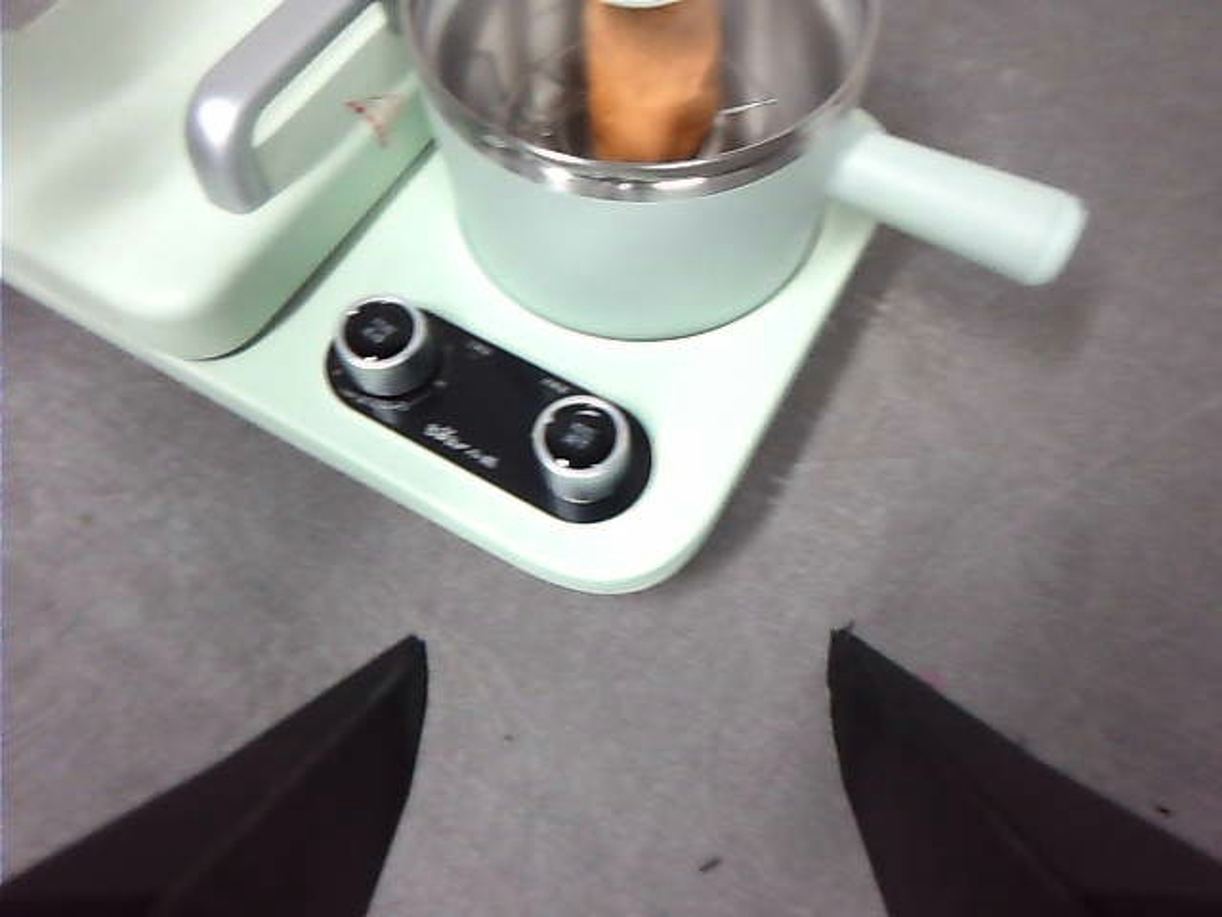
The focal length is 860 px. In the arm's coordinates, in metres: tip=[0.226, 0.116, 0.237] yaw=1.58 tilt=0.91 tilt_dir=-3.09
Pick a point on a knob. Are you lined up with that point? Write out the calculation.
Knob: at (384, 342)
Going straight down, the gripper lands at: (657, 846)
Error right in the image ≈ -0.095 m
Error up in the image ≈ 0.157 m
Image right, in the arm's axes = (cos(yaw), sin(yaw)) = (cos(1.58), sin(1.58)) = (-0.009, 1.000)
Image up, in the arm's axes = (-sin(yaw), cos(yaw)) = (-1.000, -0.009)
Move = error right × image right + error up × image up = -0.095 × (-0.009, 1.000) + 0.157 × (-1.000, -0.009) = (-0.156, -0.096) m
New position = tip + move = (0.226, 0.116) + (-0.156, -0.096) = (0.070, 0.020) m
Length of the move = √((-0.156)² + (-0.096)²) = 0.183 m
Lined up (within 0.02 m)? 0.183 ≥ 0.02, so no
